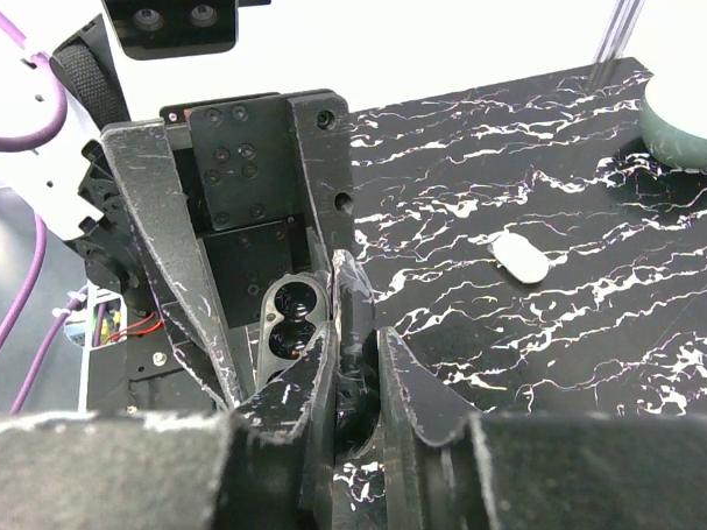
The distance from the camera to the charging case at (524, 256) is 50.4 centimeters.
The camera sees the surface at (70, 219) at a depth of 37.3 centimeters.
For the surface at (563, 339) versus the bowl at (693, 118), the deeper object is the bowl at (693, 118).
